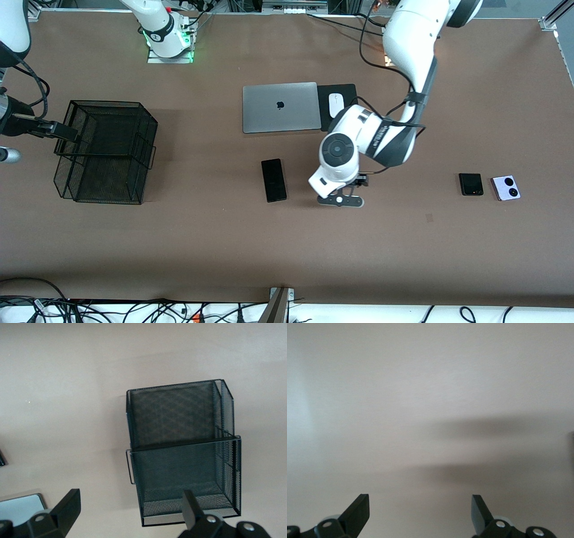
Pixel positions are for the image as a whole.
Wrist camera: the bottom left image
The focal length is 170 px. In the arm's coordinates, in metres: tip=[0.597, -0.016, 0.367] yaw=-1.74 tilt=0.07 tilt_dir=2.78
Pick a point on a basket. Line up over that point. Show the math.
Basket: at (179, 458)
Going straight down, the gripper lands at: (141, 427)
Offset right in the image ~ 0.118 m
Offset up in the image ~ -0.096 m
Image right, in the arm's axes = (cos(yaw), sin(yaw)) = (cos(-1.74), sin(-1.74)) = (-0.168, -0.986)
Image up, in the arm's axes = (-sin(yaw), cos(yaw)) = (0.986, -0.168)
Move = offset right * image right + offset up * image up = 0.118 * (-0.168, -0.986) + (-0.096) * (0.986, -0.168) = (-0.114, -0.100) m
Target = tip + move = (0.597, -0.016) + (-0.114, -0.100) = (0.483, -0.116) m
Distance to move = sqrt((-0.114)**2 + (-0.100)**2) = 0.152 m
Lined up to begin with (within 0.02 m)? 0.152 >= 0.02, so no
